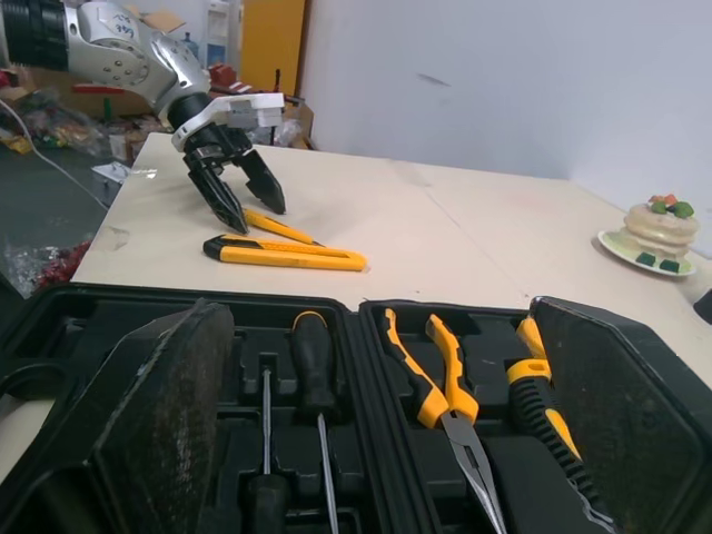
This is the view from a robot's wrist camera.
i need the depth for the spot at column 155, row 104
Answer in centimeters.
About 41.7 cm.
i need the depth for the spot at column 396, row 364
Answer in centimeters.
About 25.9 cm.
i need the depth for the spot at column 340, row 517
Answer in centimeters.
About 18.4 cm.
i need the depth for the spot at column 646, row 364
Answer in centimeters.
About 6.5 cm.
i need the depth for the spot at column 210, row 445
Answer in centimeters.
About 8.2 cm.
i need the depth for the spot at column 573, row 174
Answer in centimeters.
About 86.9 cm.
